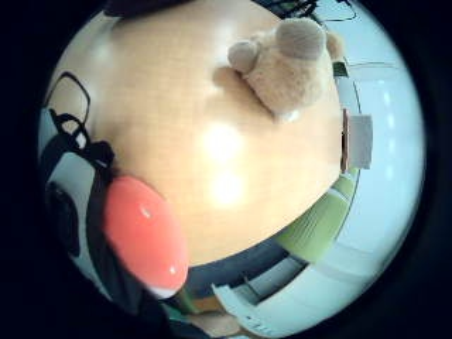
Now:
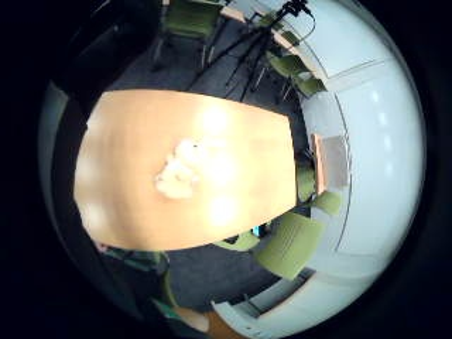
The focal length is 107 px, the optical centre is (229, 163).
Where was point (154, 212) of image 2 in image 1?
[204, 132]
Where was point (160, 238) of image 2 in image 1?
[207, 223]
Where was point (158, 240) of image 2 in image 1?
[201, 232]
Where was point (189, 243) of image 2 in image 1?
[267, 224]
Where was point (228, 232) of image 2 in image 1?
[309, 196]
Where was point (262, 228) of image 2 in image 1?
hidden
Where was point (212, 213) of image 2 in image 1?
[306, 159]
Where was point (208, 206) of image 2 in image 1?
[304, 144]
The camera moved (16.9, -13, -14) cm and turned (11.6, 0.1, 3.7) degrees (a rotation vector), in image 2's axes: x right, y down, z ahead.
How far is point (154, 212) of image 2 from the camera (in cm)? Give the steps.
Same point in image 1: (204, 132)
Lens distortion: too large to triangulate
Estimated depth: about 21.6 cm
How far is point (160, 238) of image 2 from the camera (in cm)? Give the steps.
Same point in image 1: (207, 223)
Lens distortion: too large to triangulate
Estimated depth: about 21.2 cm
